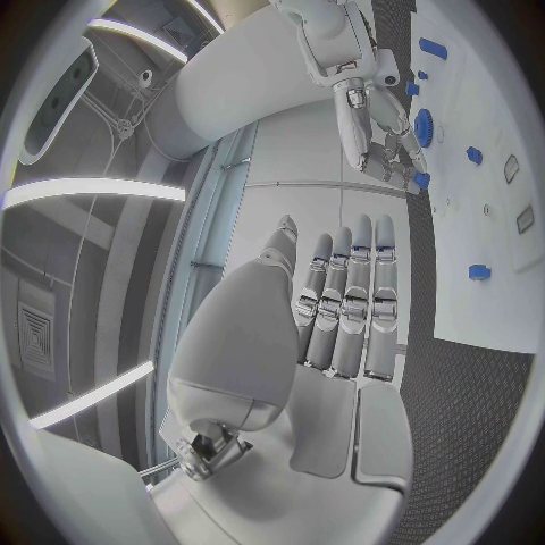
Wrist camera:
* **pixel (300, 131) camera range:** 1.26 m
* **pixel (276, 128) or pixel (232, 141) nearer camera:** pixel (276, 128)
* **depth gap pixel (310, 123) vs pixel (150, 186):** 0.17 m
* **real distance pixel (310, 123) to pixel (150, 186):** 1.61 m
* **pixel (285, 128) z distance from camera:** 1.32 m
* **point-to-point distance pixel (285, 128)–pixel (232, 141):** 1.34 m
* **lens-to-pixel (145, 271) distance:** 1.49 m
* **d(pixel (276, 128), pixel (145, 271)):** 1.99 m
